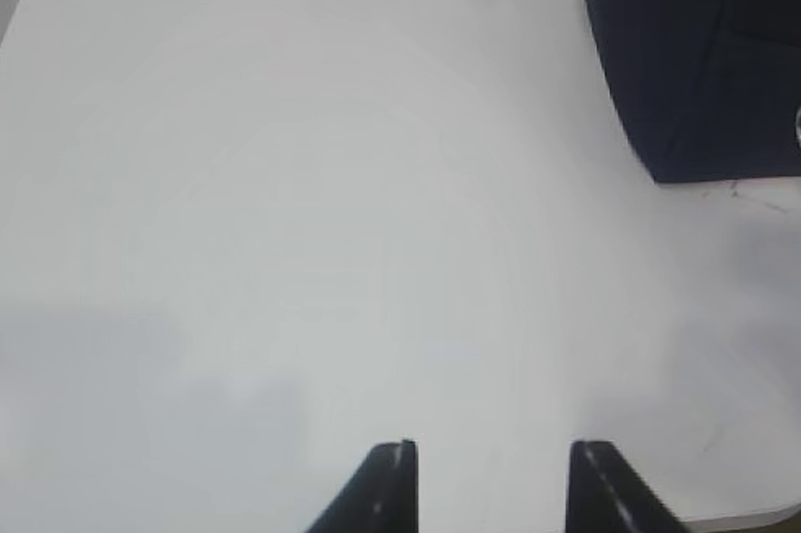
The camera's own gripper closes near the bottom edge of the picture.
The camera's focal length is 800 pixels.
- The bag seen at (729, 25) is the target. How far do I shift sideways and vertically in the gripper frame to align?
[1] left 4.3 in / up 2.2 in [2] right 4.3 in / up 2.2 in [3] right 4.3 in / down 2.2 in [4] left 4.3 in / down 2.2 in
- 2
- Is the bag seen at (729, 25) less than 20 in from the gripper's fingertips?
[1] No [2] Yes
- 2
